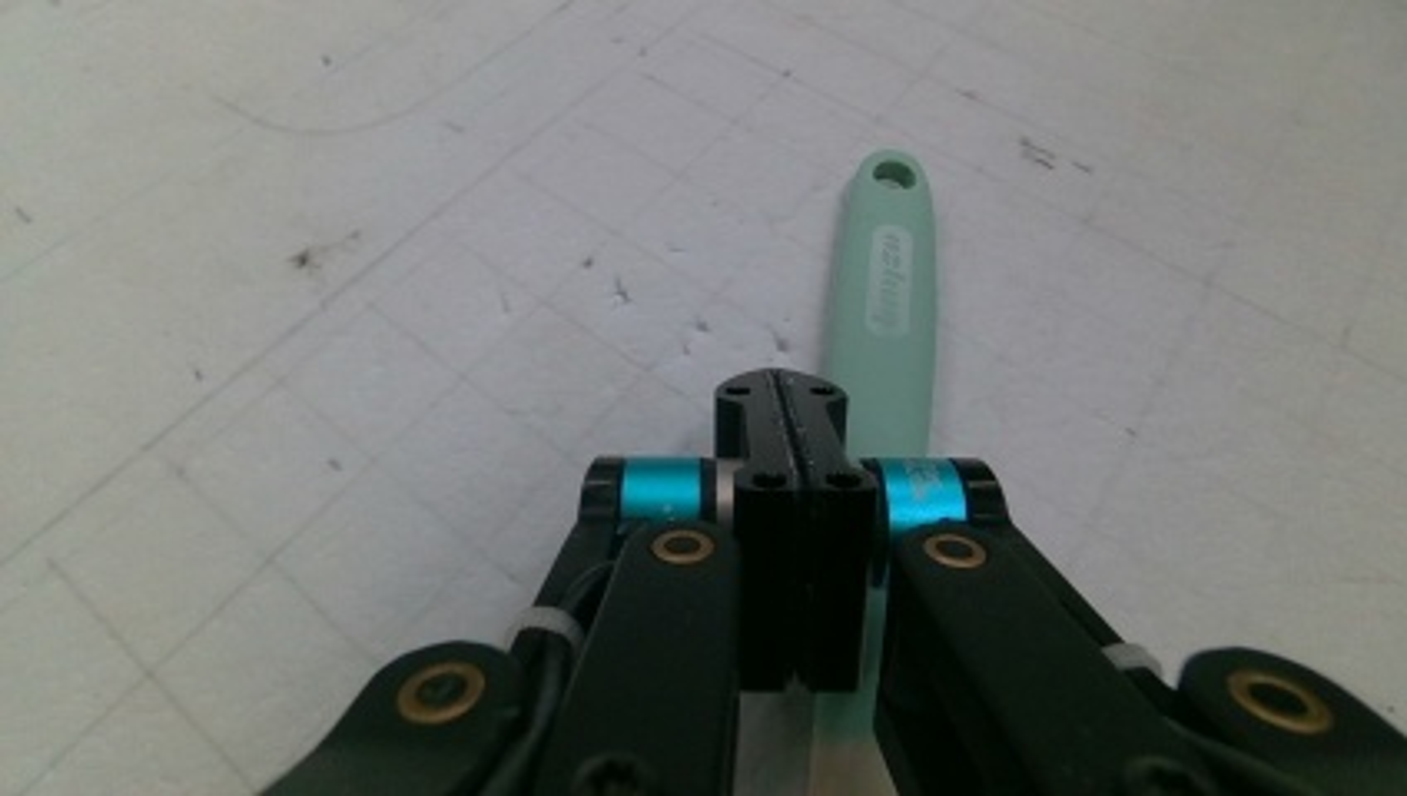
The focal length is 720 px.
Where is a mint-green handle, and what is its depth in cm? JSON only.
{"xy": [881, 323], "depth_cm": 12.2}
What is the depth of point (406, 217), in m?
0.139
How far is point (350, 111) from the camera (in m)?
0.154
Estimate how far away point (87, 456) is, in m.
0.113
